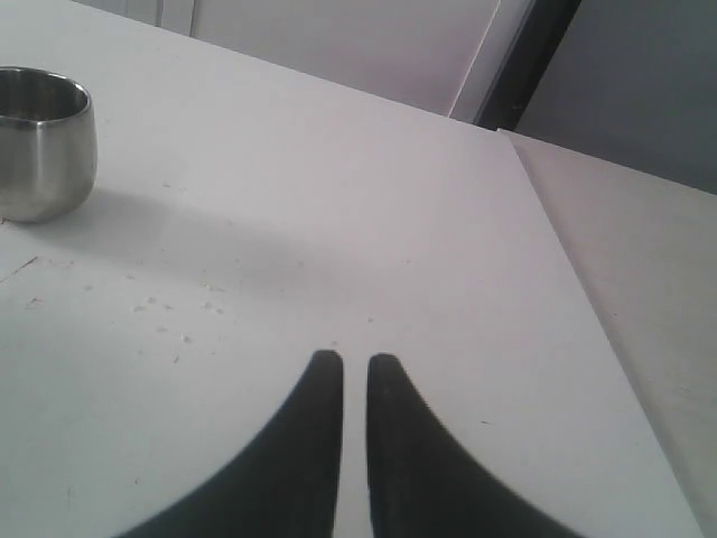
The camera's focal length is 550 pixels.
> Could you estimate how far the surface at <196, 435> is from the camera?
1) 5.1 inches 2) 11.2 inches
2) 11.2 inches
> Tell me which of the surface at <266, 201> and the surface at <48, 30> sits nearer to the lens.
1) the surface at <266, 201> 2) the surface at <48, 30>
1) the surface at <266, 201>
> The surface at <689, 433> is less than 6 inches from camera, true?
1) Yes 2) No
2) No
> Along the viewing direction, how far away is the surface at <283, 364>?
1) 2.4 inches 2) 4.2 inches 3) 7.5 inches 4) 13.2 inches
4) 13.2 inches
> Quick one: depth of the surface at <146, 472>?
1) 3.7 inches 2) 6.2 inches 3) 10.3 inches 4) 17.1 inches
3) 10.3 inches
